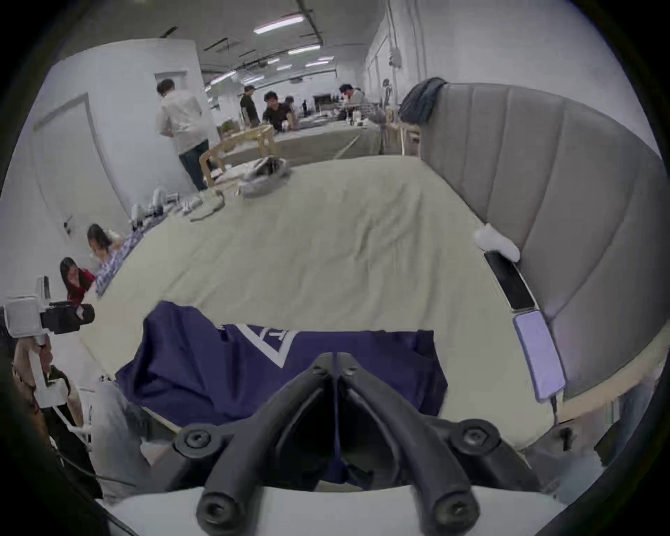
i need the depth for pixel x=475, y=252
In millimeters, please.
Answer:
376 mm
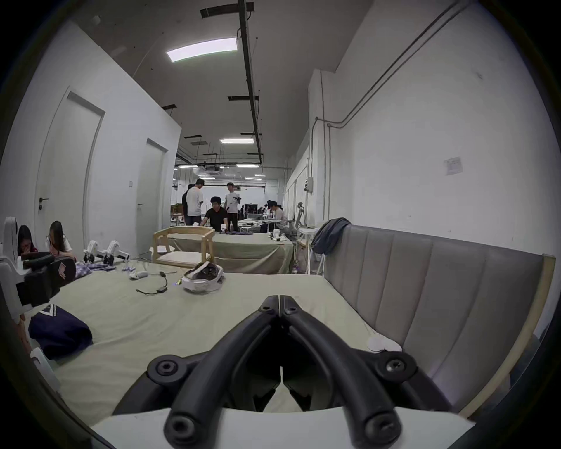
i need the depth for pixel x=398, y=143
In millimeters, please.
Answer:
1761 mm
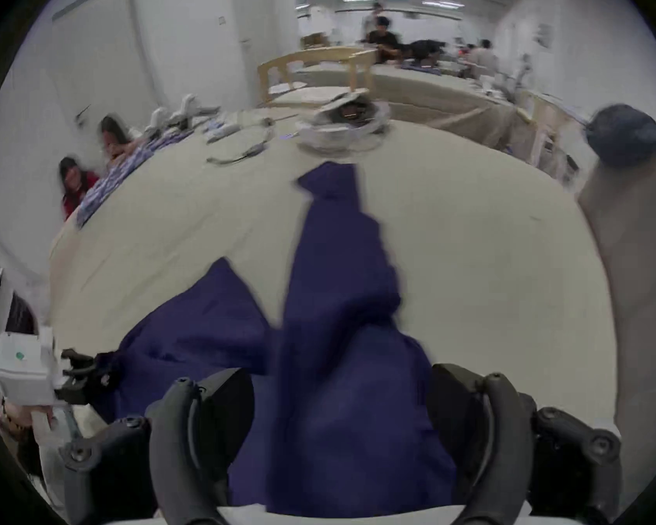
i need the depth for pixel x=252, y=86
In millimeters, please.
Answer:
2181 mm
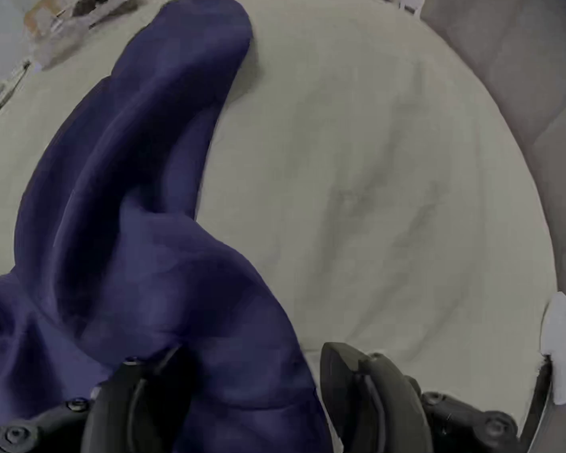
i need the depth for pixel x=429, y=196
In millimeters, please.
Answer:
143 mm
